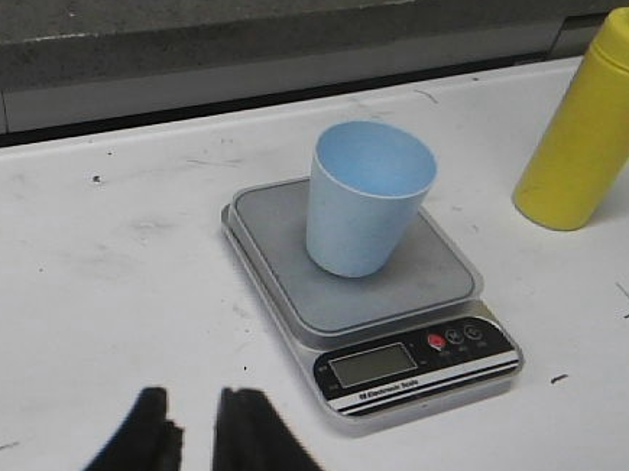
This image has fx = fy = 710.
> Width across the cup, please.
6.6 centimeters
> Along whichever side is longest, how long is the cup?
10.1 centimeters
> How far does the yellow squeeze bottle at (619, 90) sit from the scale at (398, 344)?
23.7 centimeters
